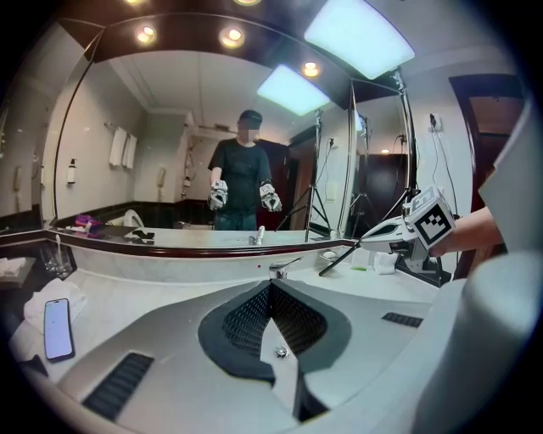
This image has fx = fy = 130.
Range to the point at (220, 183) (cm)? Round it. Number only.
77

Estimate, in the real 3D scene, the distance from the point at (301, 257) to the point at (316, 169). In cm, please. Round it. Number only.
63

the point at (294, 149) vs the point at (171, 148), which is further away
point at (294, 149)

